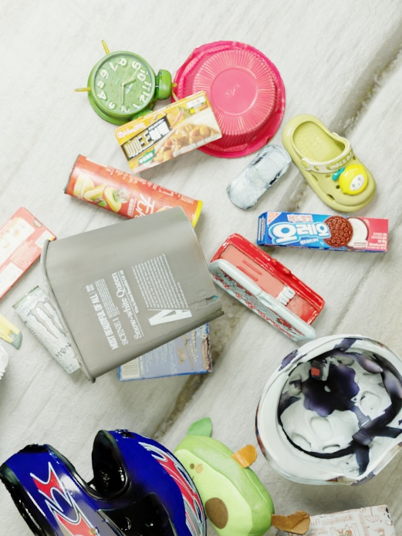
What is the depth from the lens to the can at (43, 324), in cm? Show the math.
Opposite edges: (24, 295), (80, 368)
True span across the line of sight: about 14.9 cm
Apparent span = sqrt((80 - 24)^2 + (368 - 295)^2) = 92 px
Focal length: about 710 px
Depth = focal length * true span / apparent span = 710 * 14.9 / 92 = 115.0 cm
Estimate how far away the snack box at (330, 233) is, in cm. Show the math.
Opposite edges: (257, 228), (388, 236)
True span across the line of sight: about 21.6 cm
Apparent span = sqrt((388 - 257)^2 + (236 - 228)^2) = 131 px
Depth = focal length * true span / apparent span = 710 * 21.6 / 131 = 117.1 cm
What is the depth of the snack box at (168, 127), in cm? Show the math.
Opposite edges: (122, 151), (213, 112)
True span across the line of sight: about 15.4 cm
Apparent span = sqrt((213 - 122)^2 + (151 - 112)^2) = 99 px
Depth = focal length * true span / apparent span = 710 * 15.4 / 99 = 110.4 cm
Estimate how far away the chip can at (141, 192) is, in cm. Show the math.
Opposite edges: (70, 173), (197, 223)
True span across the line of sight: about 21.8 cm
Apparent span = sqrt((197 - 70)^2 + (223 - 173)^2) = 136 px
Depth = focal length * true span / apparent span = 710 * 21.8 / 136 = 113.8 cm
